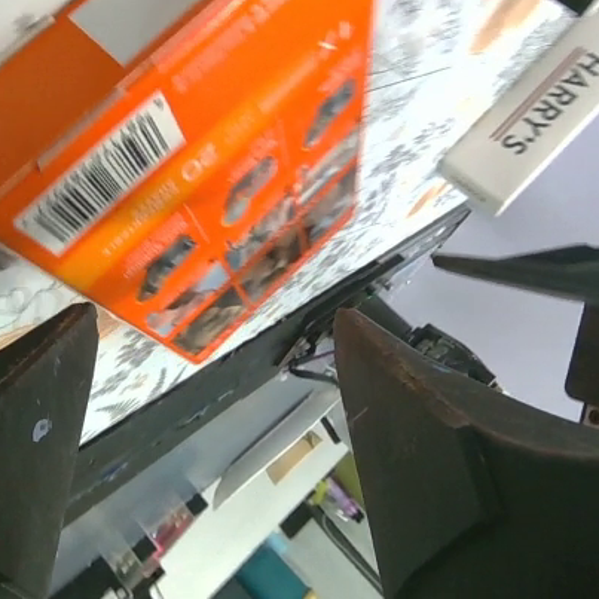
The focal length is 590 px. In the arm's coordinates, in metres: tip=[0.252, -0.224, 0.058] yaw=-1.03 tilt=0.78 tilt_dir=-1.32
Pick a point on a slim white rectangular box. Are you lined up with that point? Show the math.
Slim white rectangular box: pixel (550, 109)
Where the gripper would land if lowered vertically: (163, 268)
Error right in the picture ≈ 0.337 m
Error up in the picture ≈ -0.186 m (as if seen from straight overhead; perspective puts the point's pixel above the landing spot)
Picture right, in the arm's axes = (cos(yaw), sin(yaw)) = (cos(-1.03), sin(-1.03)) = (0.515, -0.857)
Picture up, in the arm's axes = (-sin(yaw), cos(yaw)) = (0.857, 0.515)
Move = error right × picture right + error up × picture up = 0.337 × (0.515, -0.857) + (-0.186) × (0.857, 0.515) = (0.014, -0.385) m
New position = tip + move = (0.252, -0.224) + (0.014, -0.385) = (0.266, -0.609) m
Distance to move = √(0.014² + (-0.385)²) = 0.385 m
Lined up (within 0.02 m)? 0.385 ≥ 0.02, so no
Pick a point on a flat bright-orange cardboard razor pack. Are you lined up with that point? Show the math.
Flat bright-orange cardboard razor pack: pixel (201, 155)
Where the gripper would land if lowered vertically: (163, 268)
Error right in the picture ≈ 0.016 m
Error up in the picture ≈ 0.036 m
Picture right, in the arm's axes = (cos(yaw), sin(yaw)) = (cos(-1.03), sin(-1.03)) = (0.515, -0.857)
Picture up, in the arm's axes = (-sin(yaw), cos(yaw)) = (0.857, 0.515)
Move = error right × picture right + error up × picture up = 0.016 × (0.515, -0.857) + 0.036 × (0.857, 0.515) = (0.039, 0.005) m
New position = tip + move = (0.252, -0.224) + (0.039, 0.005) = (0.291, -0.219) m
Distance to move = √(0.039² + 0.005²) = 0.039 m
Lined up (within 0.02 m)? 0.039 ≥ 0.02, so no
